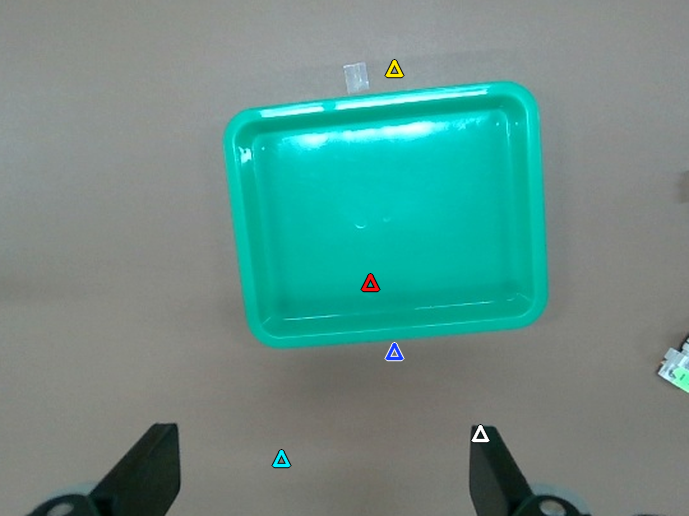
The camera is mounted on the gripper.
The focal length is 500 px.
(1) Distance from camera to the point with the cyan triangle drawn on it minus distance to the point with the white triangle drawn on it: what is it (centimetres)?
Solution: Roughly 48.7 cm.
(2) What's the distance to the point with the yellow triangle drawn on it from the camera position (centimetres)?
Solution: Roughly 53.3 cm.
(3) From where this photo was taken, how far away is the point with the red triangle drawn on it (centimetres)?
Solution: Roughly 57.7 cm.
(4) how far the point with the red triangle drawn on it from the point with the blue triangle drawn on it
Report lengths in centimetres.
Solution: Roughly 9.0 cm.
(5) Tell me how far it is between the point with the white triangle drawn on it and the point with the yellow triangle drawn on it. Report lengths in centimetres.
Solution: Roughly 46.9 cm.
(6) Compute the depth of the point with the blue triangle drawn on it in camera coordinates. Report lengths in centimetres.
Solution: Roughly 59.3 cm.
